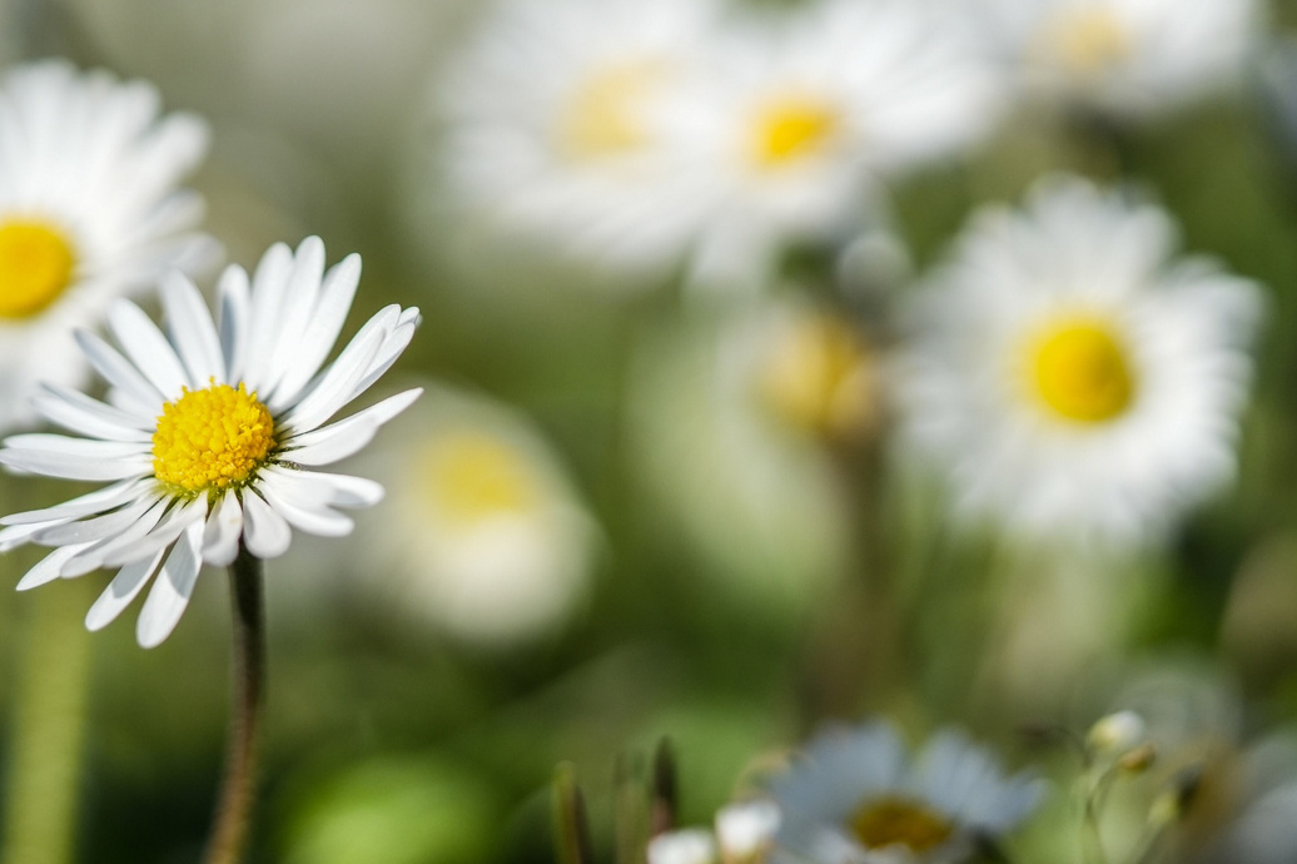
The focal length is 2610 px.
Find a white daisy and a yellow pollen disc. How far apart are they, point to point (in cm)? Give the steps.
White daisy: pixel (208, 432), depth ≈ 11.3 cm
Yellow pollen disc: pixel (820, 376), depth ≈ 16.0 cm
Gap across the image ≈ 3.4 cm
Depth gap = 16.0 - 11.3 = 4.7 cm
Straight-line distance = sqrt(gap across the image^2 + depth gap^2) = sqrt(3.4^2 + 4.7^2) = 5.8 cm
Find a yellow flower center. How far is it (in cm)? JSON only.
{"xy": [476, 477], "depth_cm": 18.0}
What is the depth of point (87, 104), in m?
0.132
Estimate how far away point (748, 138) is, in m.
0.149
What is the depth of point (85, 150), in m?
0.132
